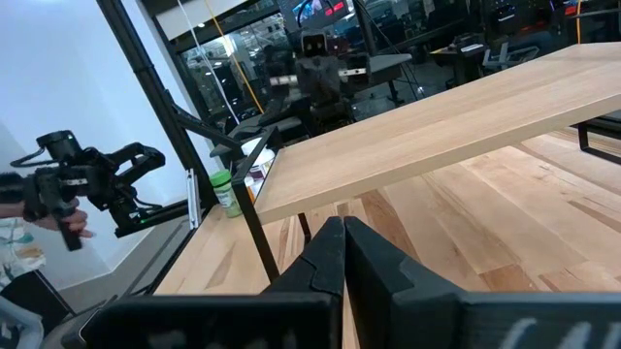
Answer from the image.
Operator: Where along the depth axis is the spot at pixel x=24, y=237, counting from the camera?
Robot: 2.167 m or so.
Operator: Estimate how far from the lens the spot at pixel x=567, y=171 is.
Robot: Depth: 0.404 m.
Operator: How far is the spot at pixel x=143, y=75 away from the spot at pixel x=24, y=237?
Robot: ~2.315 m
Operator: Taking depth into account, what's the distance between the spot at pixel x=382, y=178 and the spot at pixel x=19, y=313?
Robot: It's about 1.647 m.
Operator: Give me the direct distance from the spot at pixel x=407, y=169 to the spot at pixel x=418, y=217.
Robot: Roughly 0.209 m.
